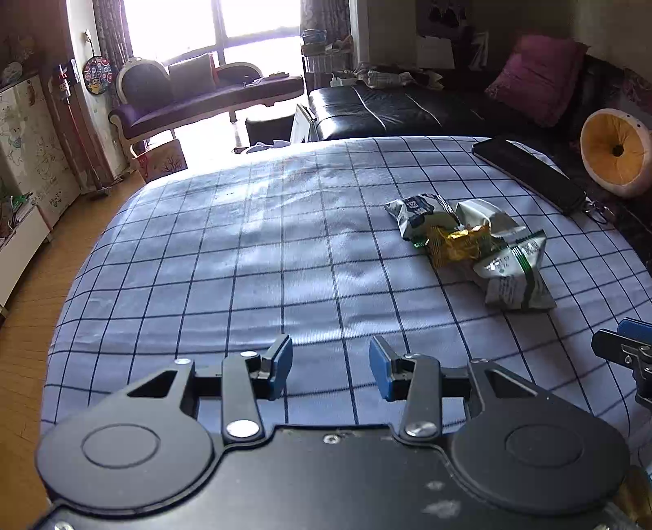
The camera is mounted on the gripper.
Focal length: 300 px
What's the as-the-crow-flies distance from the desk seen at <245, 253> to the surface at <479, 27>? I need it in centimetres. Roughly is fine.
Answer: 242 centimeters.
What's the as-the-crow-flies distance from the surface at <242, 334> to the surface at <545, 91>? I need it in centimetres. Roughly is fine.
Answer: 175 centimeters.
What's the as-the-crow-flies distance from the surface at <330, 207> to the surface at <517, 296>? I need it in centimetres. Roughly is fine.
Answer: 19 centimeters.
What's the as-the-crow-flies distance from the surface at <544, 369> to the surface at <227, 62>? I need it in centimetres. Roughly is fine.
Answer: 294 centimeters.
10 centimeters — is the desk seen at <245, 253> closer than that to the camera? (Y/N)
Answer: N.
